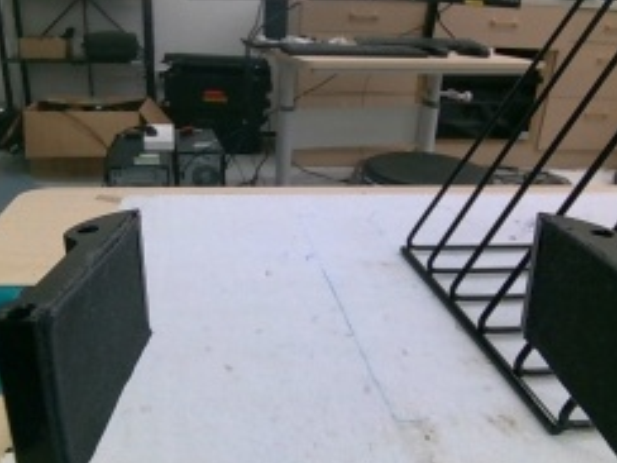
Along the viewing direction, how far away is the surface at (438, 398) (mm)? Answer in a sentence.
Its depth is about 227 mm.
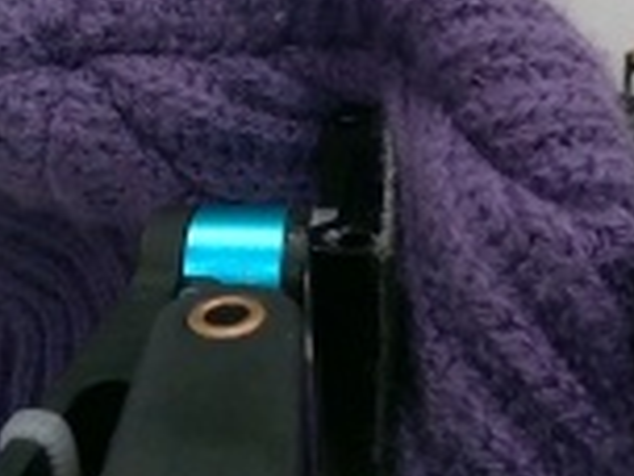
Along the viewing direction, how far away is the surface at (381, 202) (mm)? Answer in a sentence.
Its depth is about 84 mm.
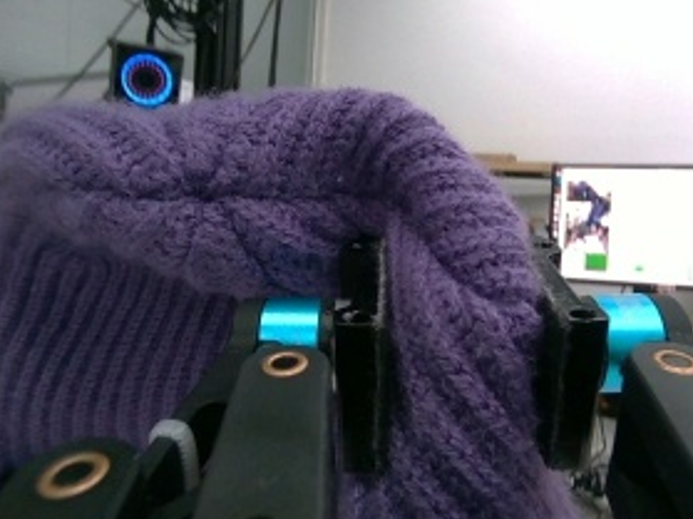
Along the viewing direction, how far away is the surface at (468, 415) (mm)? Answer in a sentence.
Its depth is about 78 mm.
